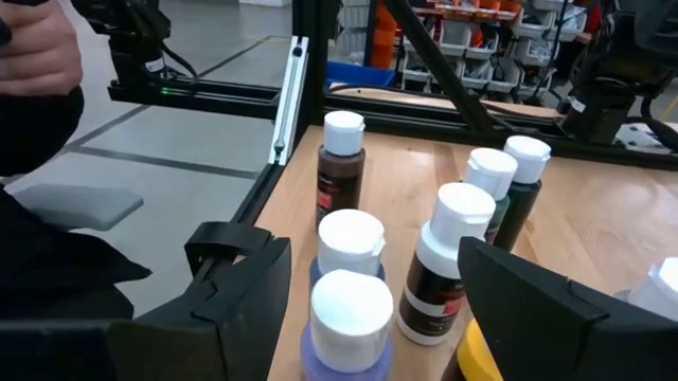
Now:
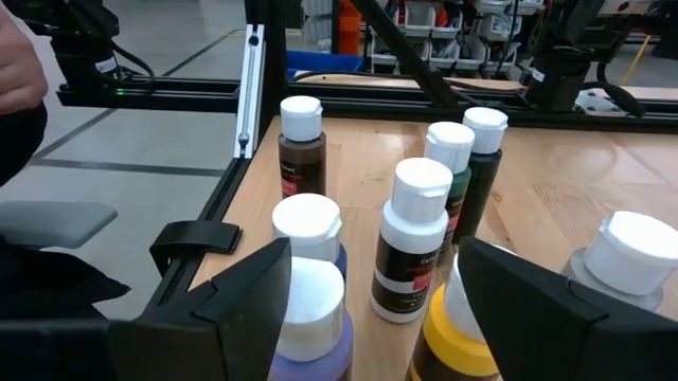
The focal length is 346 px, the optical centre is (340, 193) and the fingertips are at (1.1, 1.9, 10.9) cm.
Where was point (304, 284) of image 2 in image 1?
[352, 299]
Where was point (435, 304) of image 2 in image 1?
[473, 331]
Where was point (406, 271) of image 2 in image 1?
[437, 294]
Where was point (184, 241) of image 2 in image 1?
[218, 242]
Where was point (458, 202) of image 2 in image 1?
[493, 229]
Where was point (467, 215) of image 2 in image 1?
[501, 242]
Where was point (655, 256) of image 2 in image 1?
out of view
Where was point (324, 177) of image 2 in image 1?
[359, 192]
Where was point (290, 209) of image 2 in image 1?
[337, 223]
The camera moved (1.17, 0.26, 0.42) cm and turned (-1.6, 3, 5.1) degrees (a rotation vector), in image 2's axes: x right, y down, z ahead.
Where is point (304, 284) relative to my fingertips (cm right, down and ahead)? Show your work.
In image 1: (352, 299)
Lens distortion: small
Corrected for the turn = (352, 299) rotated by (1.6, -3, -5.1) degrees = (343, 288)
Disparity in x = 343 - 304 = 39 px
Pixels from centre = 343 - 340 = 3 px
Depth = (focal length × move right - pixels from centre × move ahead) / disparity = (346 × 1.17 - 3 × 0.42) / 39 = (404.82 - 1.26) / 39 = 403.56 / 39 = 10.3 cm
Right of the camera = (x - centre x) × depth / focal length = (304 - 340) × 10.3 / 346 = -1.1 cm
Down from the camera = (y - centre y) × depth / focal length = (284 - 193) × 10.3 / 346 = 2.7 cm
From the fingertips = (right, down, depth) - fingertips = (-1.1, 2.7, 10.3) - (1.1, 1.9, 10.9) = (-2.2, 0.8, -0.6) cm
If I closed now, would that point be between the fingertips? maybe
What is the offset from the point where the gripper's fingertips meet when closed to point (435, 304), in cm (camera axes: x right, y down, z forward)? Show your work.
In image 1: (473, 331)
Lens distortion: small
Corrected for the turn = (473, 331) rotated by (1.6, -3, -5.1) degrees = (462, 306)
Disparity in x = 462 - 435 = 27 px
Pixels from centre = 462 - 340 = 122 px
Depth = (focal length × move right - pixels from centre × move ahead) / disparity = (346 × 1.17 - 122 × 0.42) / 27 = (404.82 - 51.24) / 27 = 353.58 / 27 = 13.1 cm
Right of the camera = (x - centre x) × depth / focal length = (435 - 340) × 13.1 / 346 = 3.6 cm
Down from the camera = (y - centre y) × depth / focal length = (304 - 193) × 13.1 / 346 = 4.2 cm
From the fingertips = (right, down, depth) - fingertips = (3.6, 4.2, 13.1) - (1.1, 1.9, 10.9) = (2.5, 2.3, 2.2) cm
If I closed now, would that point be between the fingertips? no
